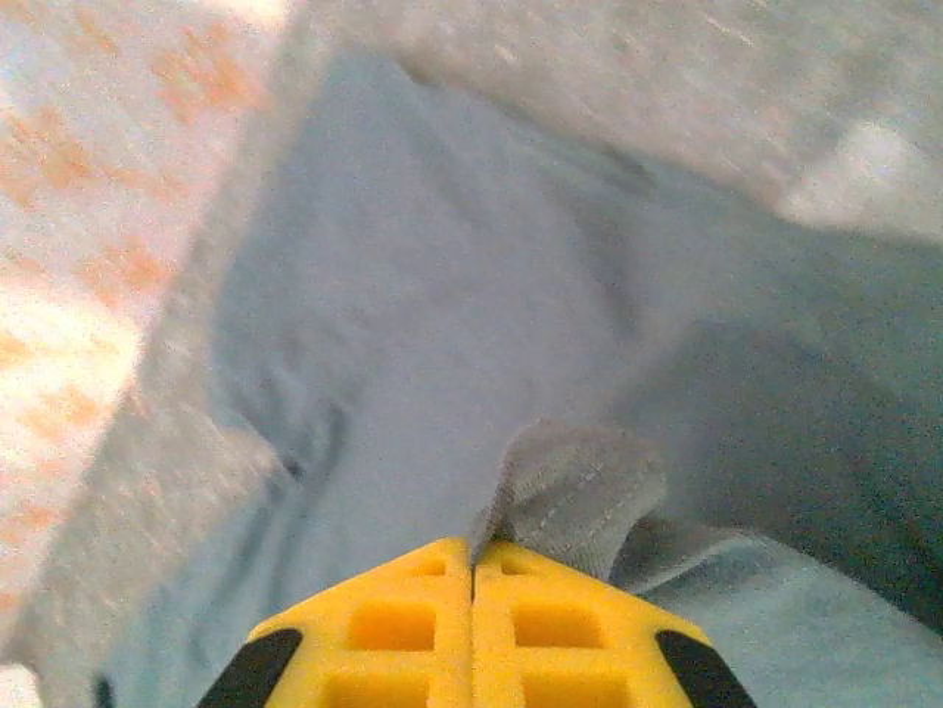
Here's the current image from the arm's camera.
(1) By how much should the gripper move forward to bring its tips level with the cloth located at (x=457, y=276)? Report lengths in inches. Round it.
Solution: ~8 in.
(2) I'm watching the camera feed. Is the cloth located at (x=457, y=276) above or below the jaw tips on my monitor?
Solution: Above.
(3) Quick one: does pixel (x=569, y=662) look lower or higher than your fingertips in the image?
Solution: Lower.
